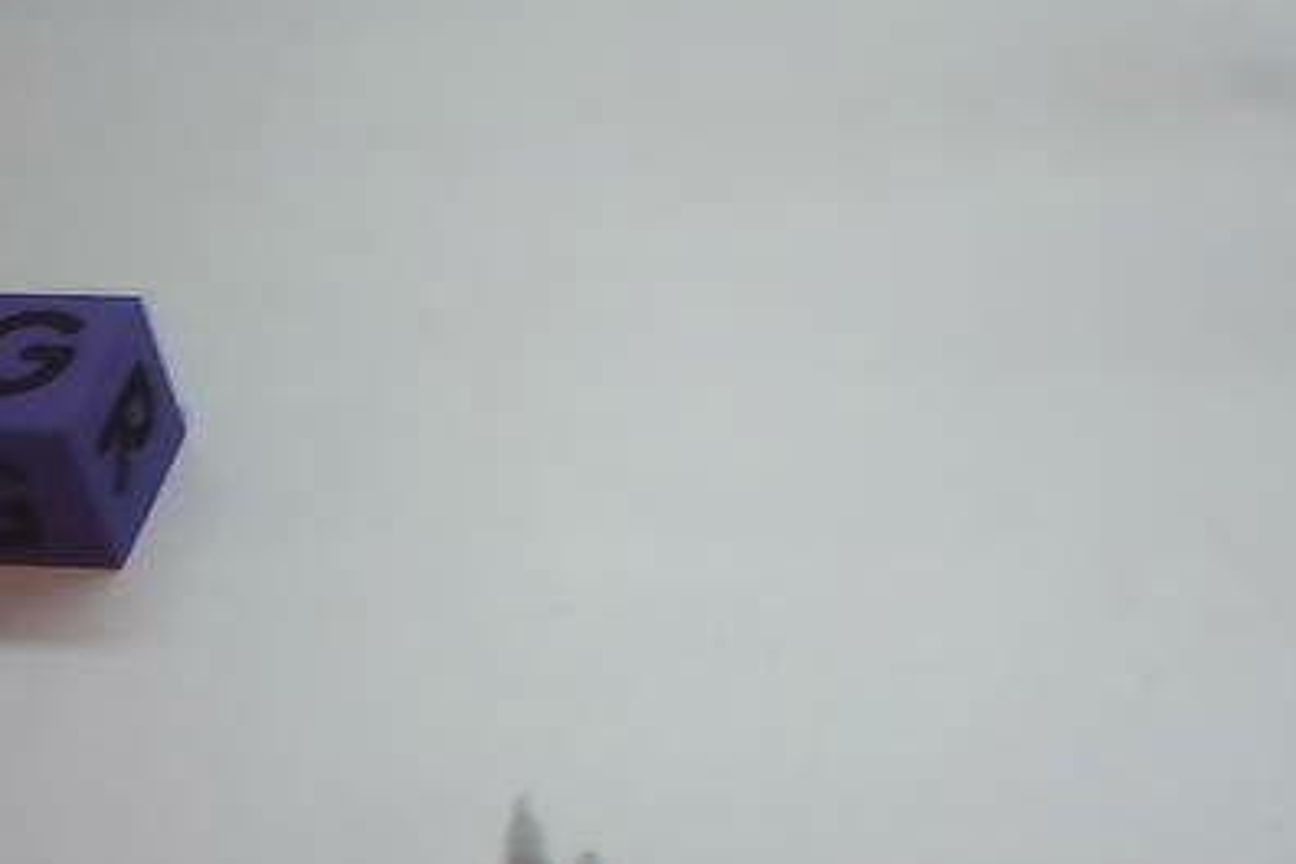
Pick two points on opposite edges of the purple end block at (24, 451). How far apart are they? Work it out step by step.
Actual size ≈ 6.8 cm
Opposite edges: (24, 296), (24, 561)
Size in pixels = 561 - 296 = 265 px
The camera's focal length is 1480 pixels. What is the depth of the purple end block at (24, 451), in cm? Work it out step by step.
Distance from the camera = focal length * actual size / size in pixels = 1480 * 6.8 / 265 = 38.0 cm
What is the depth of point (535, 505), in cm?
39.9
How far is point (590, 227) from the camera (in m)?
0.491
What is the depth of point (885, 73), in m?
0.560
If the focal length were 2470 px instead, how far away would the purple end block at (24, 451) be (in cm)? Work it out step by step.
Distance from the camera = focal length * actual size / size in pixels = 2470 * 6.8 / 265 = 63.4 cm
